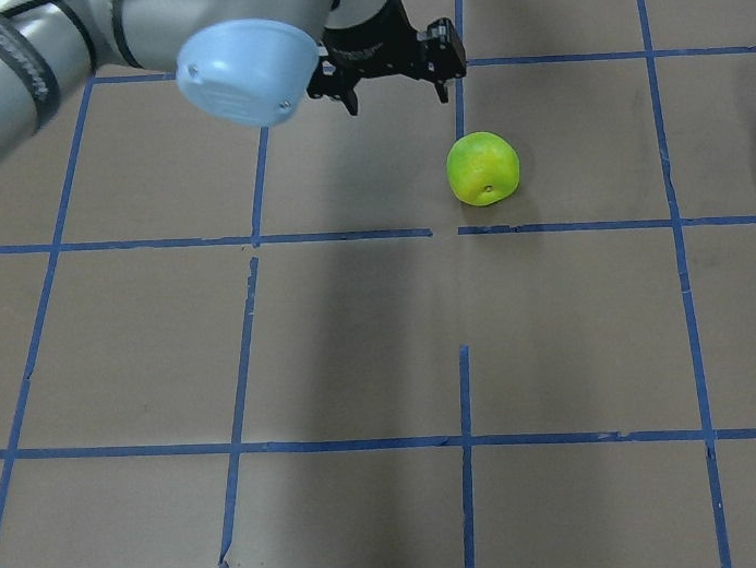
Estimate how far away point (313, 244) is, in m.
0.89
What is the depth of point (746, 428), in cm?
77.4
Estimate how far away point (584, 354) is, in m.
0.82
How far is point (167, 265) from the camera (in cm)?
88.8
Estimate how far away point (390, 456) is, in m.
0.78
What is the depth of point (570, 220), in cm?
88.1
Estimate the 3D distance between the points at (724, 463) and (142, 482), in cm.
59.3
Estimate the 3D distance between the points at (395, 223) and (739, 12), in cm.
52.8
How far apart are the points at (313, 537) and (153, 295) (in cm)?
32.9
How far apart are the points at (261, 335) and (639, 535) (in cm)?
44.4
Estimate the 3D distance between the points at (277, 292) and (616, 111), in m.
0.46
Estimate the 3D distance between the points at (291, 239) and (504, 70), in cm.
34.6
